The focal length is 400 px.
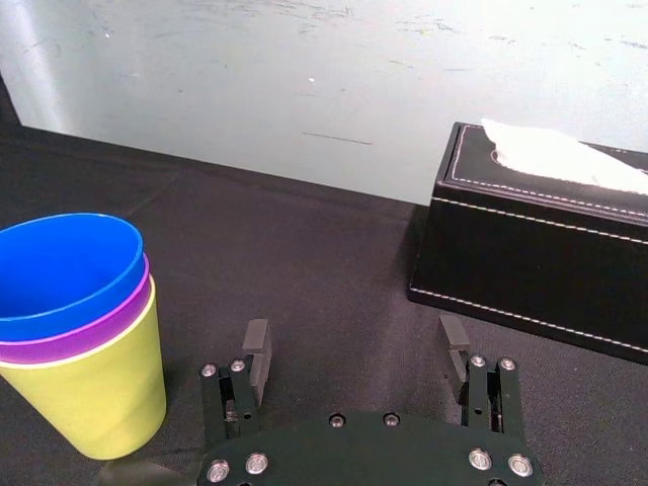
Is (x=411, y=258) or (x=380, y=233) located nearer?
(x=411, y=258)

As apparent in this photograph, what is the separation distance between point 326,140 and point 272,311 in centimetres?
46.6

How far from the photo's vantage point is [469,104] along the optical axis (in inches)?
22.59

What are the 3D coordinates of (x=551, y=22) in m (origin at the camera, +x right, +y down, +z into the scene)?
(0.277, -0.282, 0.490)

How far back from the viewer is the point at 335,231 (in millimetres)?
359

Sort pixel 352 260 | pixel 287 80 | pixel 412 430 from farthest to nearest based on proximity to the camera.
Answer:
1. pixel 287 80
2. pixel 352 260
3. pixel 412 430

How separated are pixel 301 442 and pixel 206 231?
26.1 centimetres

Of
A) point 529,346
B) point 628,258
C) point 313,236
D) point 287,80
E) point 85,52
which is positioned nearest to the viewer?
point 628,258

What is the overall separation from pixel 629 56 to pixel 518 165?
1.257 ft

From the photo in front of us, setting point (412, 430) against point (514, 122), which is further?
point (514, 122)

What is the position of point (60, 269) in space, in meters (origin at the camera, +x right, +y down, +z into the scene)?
(-0.119, 0.009, 0.175)

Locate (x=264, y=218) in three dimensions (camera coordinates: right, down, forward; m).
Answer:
(-0.058, -0.029, 0.370)

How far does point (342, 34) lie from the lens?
0.579 metres

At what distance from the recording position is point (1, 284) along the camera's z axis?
0.154m

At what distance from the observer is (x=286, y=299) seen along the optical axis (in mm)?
284

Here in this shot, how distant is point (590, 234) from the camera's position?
217 millimetres

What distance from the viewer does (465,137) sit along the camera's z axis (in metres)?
0.298

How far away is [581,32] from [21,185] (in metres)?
0.657

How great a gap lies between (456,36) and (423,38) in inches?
1.69

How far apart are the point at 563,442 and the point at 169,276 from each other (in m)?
0.270

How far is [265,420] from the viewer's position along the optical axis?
0.209m

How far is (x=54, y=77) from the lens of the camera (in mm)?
801

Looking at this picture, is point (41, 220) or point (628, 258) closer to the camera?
point (41, 220)
